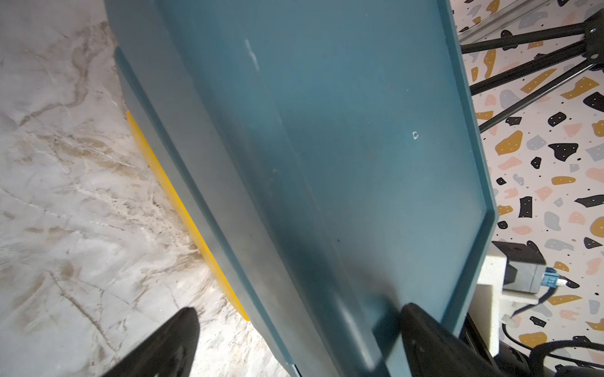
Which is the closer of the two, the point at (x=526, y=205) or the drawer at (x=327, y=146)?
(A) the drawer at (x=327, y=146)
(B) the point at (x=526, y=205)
A

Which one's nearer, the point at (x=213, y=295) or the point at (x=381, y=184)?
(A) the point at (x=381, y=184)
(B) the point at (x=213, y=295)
A

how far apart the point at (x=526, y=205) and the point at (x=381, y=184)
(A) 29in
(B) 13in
A

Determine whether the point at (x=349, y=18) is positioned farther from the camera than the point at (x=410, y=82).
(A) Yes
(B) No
B

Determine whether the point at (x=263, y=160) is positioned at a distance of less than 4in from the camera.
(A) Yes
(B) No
A

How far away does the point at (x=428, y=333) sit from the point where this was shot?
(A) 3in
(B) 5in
A

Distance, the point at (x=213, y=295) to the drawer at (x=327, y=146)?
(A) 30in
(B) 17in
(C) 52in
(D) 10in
D

